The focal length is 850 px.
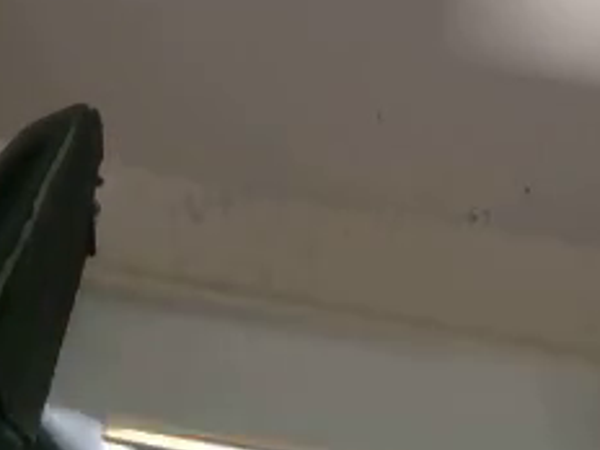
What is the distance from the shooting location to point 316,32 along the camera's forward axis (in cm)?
28.0

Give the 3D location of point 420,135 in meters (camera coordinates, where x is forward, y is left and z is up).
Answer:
(0.281, -0.041, 0.030)

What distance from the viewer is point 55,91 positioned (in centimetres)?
28.4

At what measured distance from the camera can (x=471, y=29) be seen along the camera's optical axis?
277mm

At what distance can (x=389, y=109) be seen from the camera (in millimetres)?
281

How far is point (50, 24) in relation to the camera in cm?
28.3

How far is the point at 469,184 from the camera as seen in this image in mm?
282

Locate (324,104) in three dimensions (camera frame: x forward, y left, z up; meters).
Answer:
(0.282, -0.009, 0.040)

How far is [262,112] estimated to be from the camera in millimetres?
283

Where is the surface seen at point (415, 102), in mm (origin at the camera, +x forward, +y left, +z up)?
(280, -39, 41)

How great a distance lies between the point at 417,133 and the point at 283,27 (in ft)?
0.188

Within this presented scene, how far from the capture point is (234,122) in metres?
0.283

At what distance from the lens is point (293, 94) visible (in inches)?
11.10
